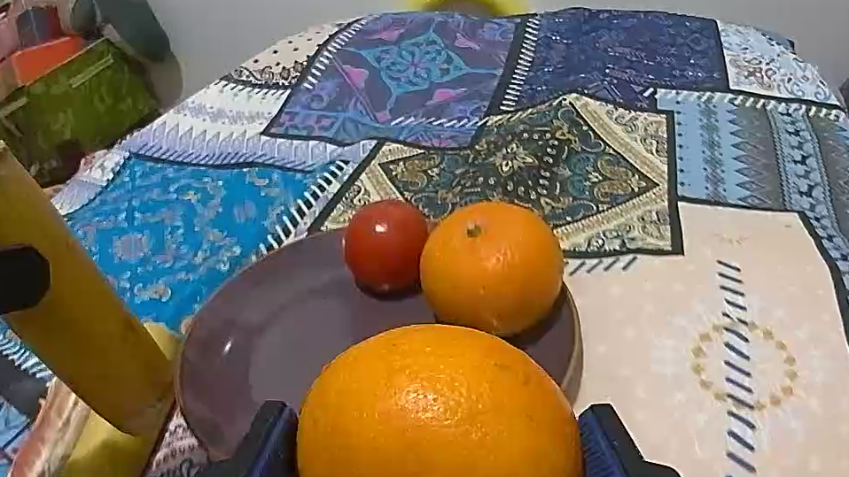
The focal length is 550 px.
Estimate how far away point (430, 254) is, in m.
0.25
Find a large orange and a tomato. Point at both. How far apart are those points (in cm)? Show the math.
Large orange: at (437, 443), depth ≈ 9.3 cm
Tomato: at (383, 243), depth ≈ 28.1 cm
Difference in the image plane ≈ 5.4 cm
Depth difference = 28.1 - 9.3 = 18.8 cm
Distance = sqrt(difference in the image plane^2 + depth difference^2) = sqrt(5.4^2 + 18.8^2) = 19.6 cm
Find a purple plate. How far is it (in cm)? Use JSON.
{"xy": [269, 331], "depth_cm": 28.1}
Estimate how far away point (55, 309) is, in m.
0.14
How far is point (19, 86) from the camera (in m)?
1.06
